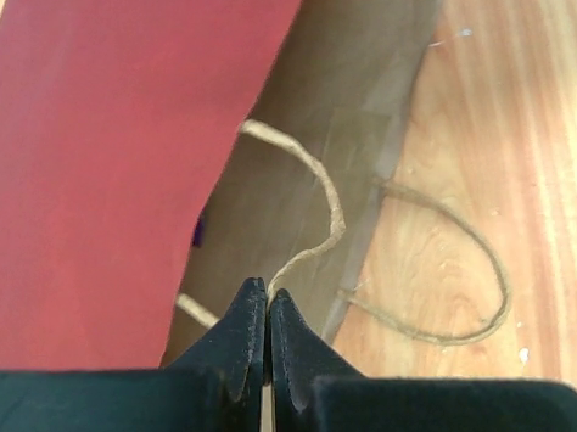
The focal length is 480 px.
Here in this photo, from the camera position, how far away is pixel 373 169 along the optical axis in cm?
30.6

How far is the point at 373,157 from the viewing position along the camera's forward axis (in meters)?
0.307

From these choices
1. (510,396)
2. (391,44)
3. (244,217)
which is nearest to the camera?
(510,396)

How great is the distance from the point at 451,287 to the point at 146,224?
0.576 feet

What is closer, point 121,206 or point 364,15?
point 121,206

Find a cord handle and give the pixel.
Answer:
(336, 224)

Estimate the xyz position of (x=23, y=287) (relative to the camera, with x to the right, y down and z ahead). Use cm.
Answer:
(-13.3, 3.6, 23.0)

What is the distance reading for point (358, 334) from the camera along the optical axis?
29.2cm

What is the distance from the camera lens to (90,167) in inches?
8.51

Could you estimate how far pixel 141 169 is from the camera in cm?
19.5

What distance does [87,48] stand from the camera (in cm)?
24.4

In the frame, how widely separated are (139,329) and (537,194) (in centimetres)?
21.6

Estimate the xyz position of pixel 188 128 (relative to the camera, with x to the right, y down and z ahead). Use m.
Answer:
(-0.040, -0.034, 0.187)

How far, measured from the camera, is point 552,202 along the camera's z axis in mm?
257

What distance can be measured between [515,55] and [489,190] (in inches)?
3.13

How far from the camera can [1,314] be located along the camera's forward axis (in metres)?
0.238

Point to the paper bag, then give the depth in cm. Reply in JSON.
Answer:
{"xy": [105, 132], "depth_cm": 21.6}

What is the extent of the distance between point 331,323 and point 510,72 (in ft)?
0.595

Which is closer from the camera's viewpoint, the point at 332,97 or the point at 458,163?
the point at 458,163
